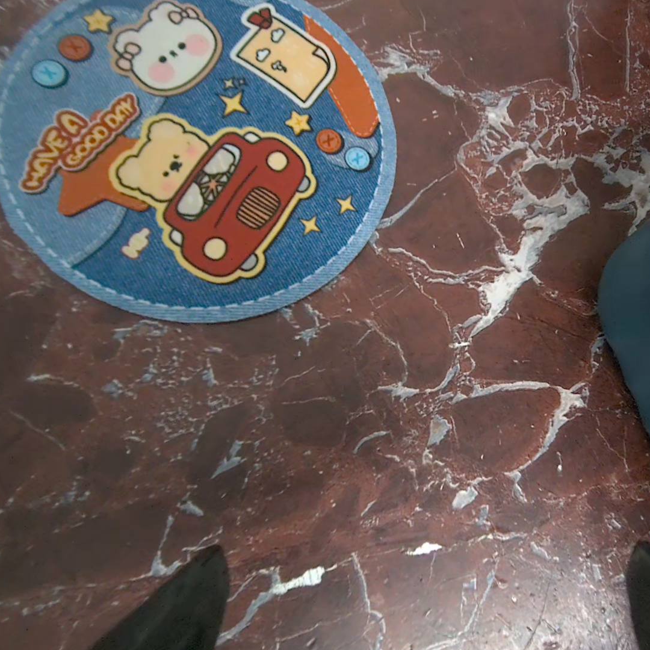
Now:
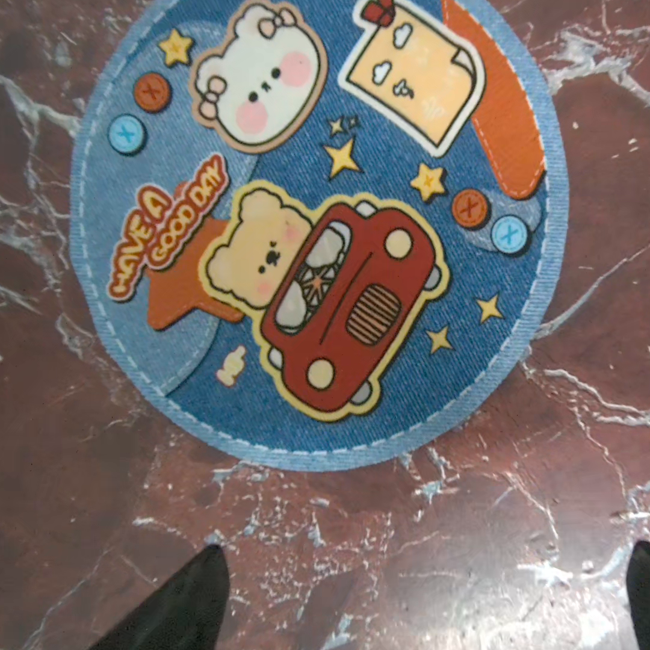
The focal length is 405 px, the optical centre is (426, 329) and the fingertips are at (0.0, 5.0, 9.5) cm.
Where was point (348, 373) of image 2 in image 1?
[238, 247]
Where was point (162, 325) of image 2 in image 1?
[72, 212]
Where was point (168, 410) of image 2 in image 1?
[73, 279]
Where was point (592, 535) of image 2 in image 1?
[431, 360]
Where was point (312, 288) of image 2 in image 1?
[208, 188]
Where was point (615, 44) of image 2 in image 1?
[419, 57]
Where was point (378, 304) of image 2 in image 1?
[262, 200]
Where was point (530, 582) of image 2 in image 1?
[388, 399]
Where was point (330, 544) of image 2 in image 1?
[222, 383]
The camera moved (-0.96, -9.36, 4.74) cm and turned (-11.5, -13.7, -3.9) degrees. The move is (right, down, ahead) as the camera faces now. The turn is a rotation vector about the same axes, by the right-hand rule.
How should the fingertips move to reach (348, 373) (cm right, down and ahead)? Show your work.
Same point in image 1: (238, 247)
Lens distortion: small
Without the rotation = (238, 247) rotated by (11.5, 13.7, 3.9) degrees = (347, 158)
Shift in y = 158 − 373 = -215 px
Pixels from centre = 158 − 329 = -171 px
Depth = (focal length × move down − pixels from centre × move ahead) / shift = (405 × (-9.36) − (-171) × 4.74) / (-215) = (-3790.8 − (-810.54)) / (-215) = -2980.26 / (-215) = 13.9 cm
Right of the camera = (x − centre x) × depth / focal length = (348 − 426) × 13.9 / 405 = -2.7 cm
Down from the camera = (y − centre y) × depth / focal length = (373 − 329) × 13.9 / 405 = 1.5 cm
From the fingertips = (right, down, depth) − fingertips = (-2.7, 1.5, 13.9) − (0.0, 5.0, 9.5) = (-2.7, -3.5, 4.4) cm
Would the fingertips close on that exact spot? no
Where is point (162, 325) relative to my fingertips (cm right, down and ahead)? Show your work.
Same point in image 1: (72, 212)
Lens distortion: small
Without the rotation = (72, 212) rotated by (11.5, 13.7, 3.9) degrees = (206, 125)
Shift in y = 125 − 325 = -200 px
Pixels from centre = 125 − 329 = -204 px
Depth = (focal length × move down − pixels from centre × move ahead) / shift = (405 × (-9.36) − (-204) × 4.74) / (-200) = (-3790.8 − (-966.96)) / (-200) = -2823.84 / (-200) = 14.1 cm
Right of the camera = (x − centre x) × depth / focal length = (162 − 426) × 14.1 / 405 = -9.2 cm
Down from the camera = (y − centre y) × depth / focal length = (325 − 329) × 14.1 / 405 = -0.1 cm
From the fingertips = (right, down, depth) − fingertips = (-9.2, -0.1, 14.1) − (0.0, 5.0, 9.5) = (-9.2, -5.1, 4.6) cm
Would the fingertips close on that exact spot? no
